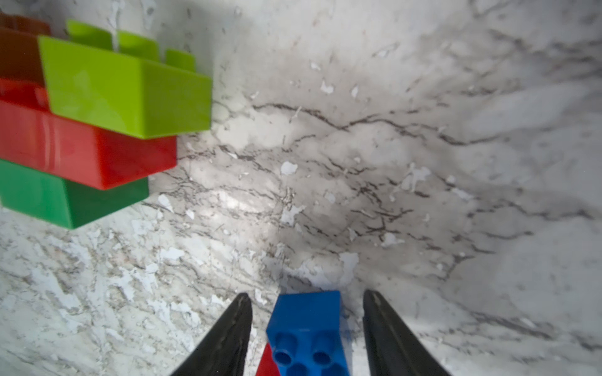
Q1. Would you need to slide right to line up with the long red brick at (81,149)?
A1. no

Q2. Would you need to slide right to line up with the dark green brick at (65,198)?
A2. no

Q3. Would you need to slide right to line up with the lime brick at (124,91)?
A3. no

